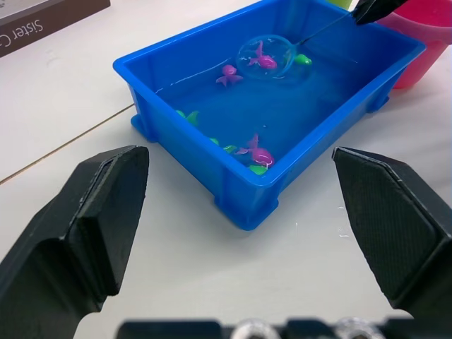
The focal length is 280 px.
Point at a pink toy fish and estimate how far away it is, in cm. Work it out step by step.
Pixel: (265, 61)
Edge pixels: (256, 53), (276, 64)
Apparent size = sqrt((276 - 256)^2 + (64 - 53)^2) = 23 px
Real size: about 3.1 cm
Distance from the camera = focal length * real size / apparent size = 280 * 3.1 / 23 = 37.7 cm
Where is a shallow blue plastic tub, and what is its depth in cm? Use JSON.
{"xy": [188, 49], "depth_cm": 30.5}
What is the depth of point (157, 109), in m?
0.237
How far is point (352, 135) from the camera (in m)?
0.327
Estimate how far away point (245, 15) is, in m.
0.333
